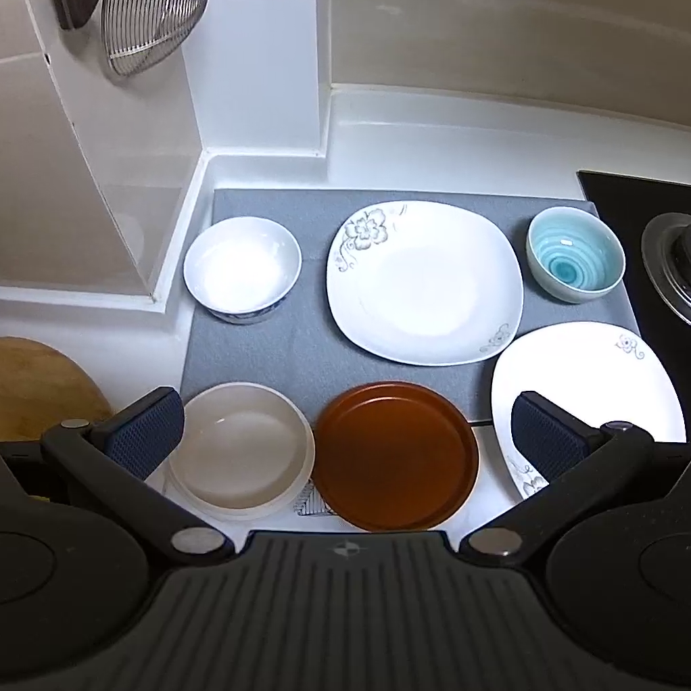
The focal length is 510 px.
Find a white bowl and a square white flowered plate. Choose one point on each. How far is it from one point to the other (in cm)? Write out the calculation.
White bowl: pixel (242, 269), depth ~ 51.0 cm
Square white flowered plate: pixel (424, 282), depth ~ 53.7 cm
Difference in the image plane ~ 18.9 cm
Depth difference = 53.7 - 51.0 = 2.7 cm
Distance = sqrt(difference in the image plane**2 + depth difference**2) = sqrt(18.9**2 + 2.7**2) = 19.1 cm
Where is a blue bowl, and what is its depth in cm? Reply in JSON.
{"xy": [575, 264], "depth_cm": 55.8}
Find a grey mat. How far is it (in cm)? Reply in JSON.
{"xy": [279, 350], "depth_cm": 49.2}
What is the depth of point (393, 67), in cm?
64.7
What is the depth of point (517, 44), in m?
0.600
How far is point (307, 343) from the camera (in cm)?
49.8
